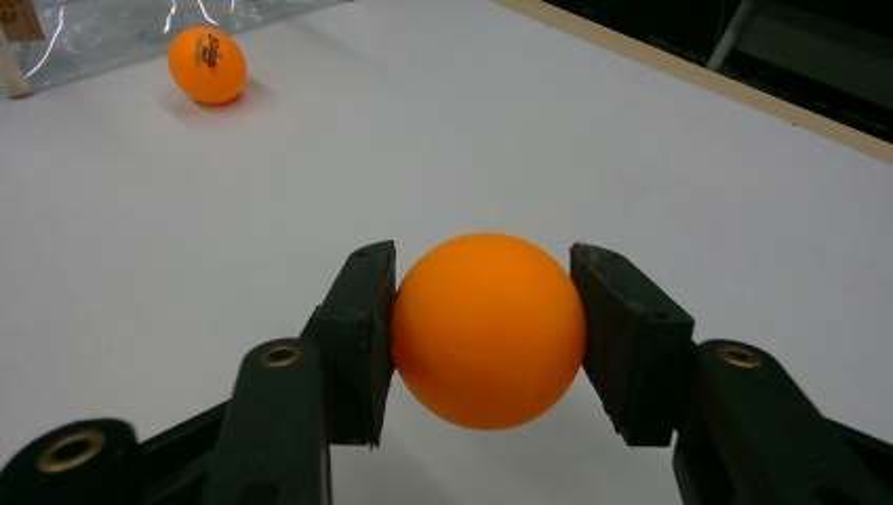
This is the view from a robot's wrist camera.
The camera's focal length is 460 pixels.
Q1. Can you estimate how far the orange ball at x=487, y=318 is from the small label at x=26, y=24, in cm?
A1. ~32.3cm.

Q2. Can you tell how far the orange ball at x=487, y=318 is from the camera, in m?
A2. ~0.077m.

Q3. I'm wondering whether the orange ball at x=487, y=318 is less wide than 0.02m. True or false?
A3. False.

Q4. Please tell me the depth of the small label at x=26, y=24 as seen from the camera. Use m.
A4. ~0.250m.

